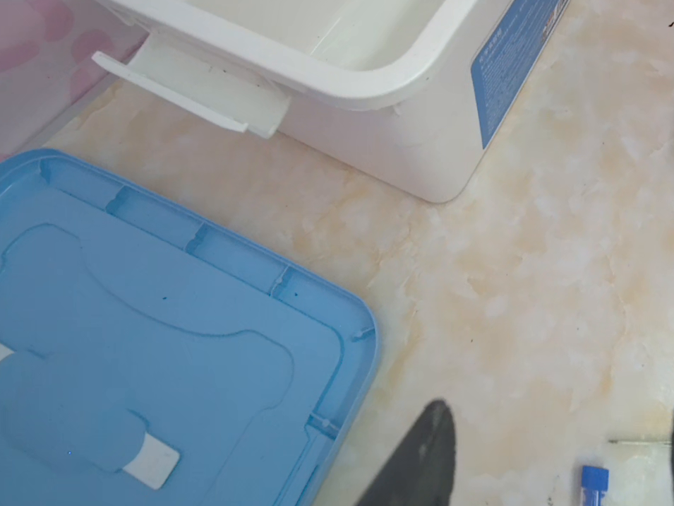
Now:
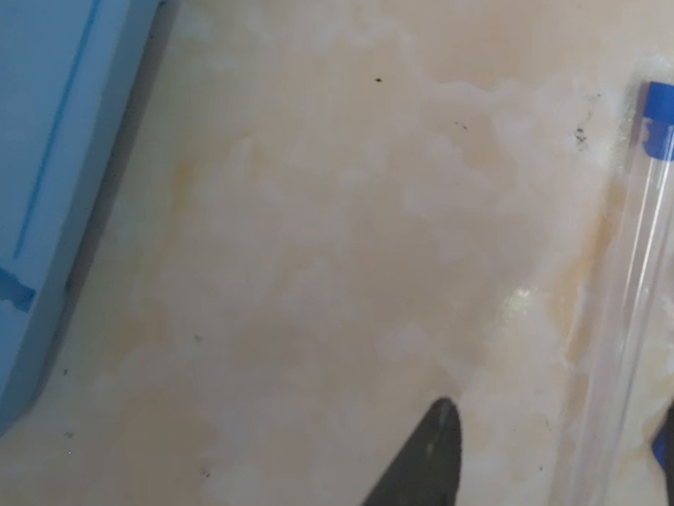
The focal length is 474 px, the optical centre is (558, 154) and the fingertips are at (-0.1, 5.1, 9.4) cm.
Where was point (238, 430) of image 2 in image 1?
out of view
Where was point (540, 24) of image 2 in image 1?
[525, 437]
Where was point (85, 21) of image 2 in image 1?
[297, 457]
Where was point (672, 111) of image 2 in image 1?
[595, 481]
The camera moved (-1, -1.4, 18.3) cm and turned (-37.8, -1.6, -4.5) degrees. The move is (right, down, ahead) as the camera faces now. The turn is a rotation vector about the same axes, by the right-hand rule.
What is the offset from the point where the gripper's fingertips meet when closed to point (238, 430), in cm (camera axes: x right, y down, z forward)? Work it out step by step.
In image 1: out of view, so can't triangulate
Depth ≈ 16.6 cm
Right of the camera ≈ -11.2 cm
Down from the camera ≈ 9.0 cm
From the fingertips = (right, down, depth) - fingertips = (-11.2, 9.0, 16.6) - (-0.1, 5.1, 9.4) = (-11.1, 3.9, 7.2) cm
Between the fingers? no
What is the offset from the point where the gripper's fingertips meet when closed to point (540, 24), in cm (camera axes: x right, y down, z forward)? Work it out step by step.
In image 1: (525, 437)
Lens distortion: small, but non-square pixels can throw off triangulation
Depth ≈ 14.5 cm
Right of the camera ≈ -0.5 cm
Down from the camera ≈ -3.7 cm
From the fingertips = (right, down, depth) - fingertips = (-0.5, -3.7, 14.5) - (-0.1, 5.1, 9.4) = (-0.4, -8.8, 5.1) cm
Between the fingers? no
